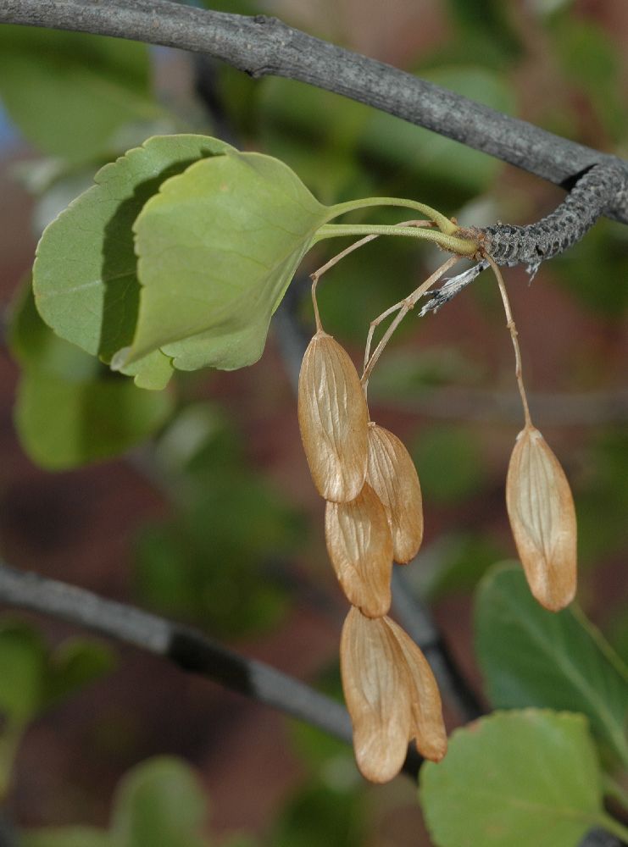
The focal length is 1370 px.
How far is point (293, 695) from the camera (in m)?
0.18
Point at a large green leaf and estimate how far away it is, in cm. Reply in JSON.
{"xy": [108, 252], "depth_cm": 13.4}
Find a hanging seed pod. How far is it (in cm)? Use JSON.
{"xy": [541, 520], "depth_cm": 13.2}
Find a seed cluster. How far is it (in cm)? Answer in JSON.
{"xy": [366, 559], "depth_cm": 12.9}
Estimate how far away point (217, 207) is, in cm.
11.7
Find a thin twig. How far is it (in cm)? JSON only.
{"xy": [514, 339], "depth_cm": 13.4}
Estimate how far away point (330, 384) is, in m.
0.13
